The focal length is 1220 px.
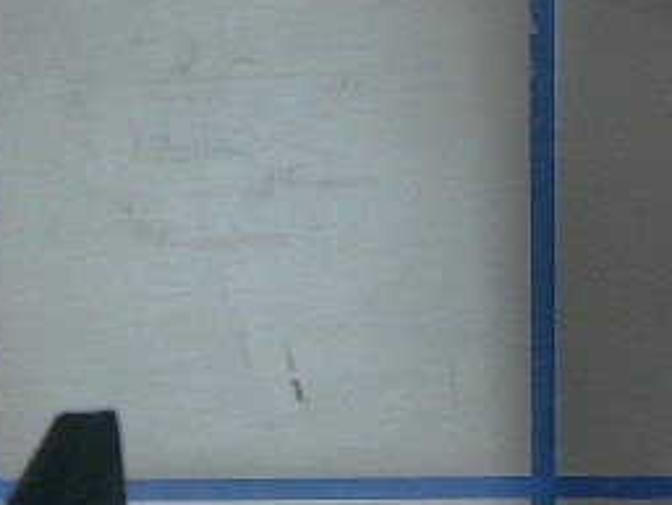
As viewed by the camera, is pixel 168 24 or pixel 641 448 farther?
pixel 641 448

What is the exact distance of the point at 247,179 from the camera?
19.33 inches

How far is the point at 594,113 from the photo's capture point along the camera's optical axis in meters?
0.470

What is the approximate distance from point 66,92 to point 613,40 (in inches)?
8.49

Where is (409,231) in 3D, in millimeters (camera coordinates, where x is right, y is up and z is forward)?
(29, 9, 491)

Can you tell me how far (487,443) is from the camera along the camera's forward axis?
514mm

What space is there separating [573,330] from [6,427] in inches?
9.47

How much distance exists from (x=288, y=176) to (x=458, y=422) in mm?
124

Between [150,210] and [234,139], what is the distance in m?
0.045

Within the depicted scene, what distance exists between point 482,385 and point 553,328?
3.8 centimetres

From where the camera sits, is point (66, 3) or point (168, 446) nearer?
point (66, 3)

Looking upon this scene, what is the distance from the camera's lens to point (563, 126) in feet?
1.551

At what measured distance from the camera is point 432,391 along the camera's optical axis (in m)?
0.509

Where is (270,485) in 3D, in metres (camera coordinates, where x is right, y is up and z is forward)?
(-0.027, -0.097, 0.528)

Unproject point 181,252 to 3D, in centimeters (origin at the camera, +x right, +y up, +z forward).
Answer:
(-6.2, 0.0, 50.2)

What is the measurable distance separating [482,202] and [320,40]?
3.57 inches

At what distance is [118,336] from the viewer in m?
0.515

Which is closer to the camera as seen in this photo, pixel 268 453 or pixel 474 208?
pixel 474 208

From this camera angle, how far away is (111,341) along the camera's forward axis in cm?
51.6

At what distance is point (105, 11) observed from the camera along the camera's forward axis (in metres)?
0.477

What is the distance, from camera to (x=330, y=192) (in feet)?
1.605
